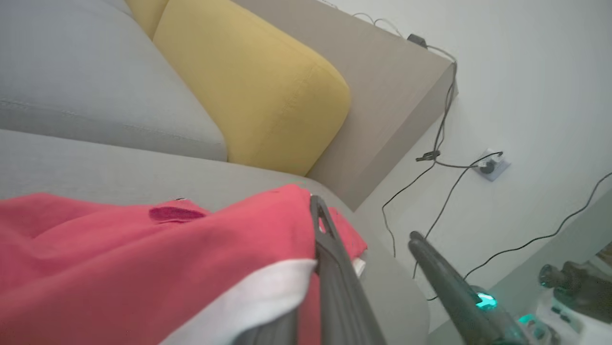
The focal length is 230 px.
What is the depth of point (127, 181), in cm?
28.8
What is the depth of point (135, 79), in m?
0.568
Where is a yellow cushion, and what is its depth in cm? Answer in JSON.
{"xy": [270, 90], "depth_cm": 63.9}
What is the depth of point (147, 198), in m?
0.286
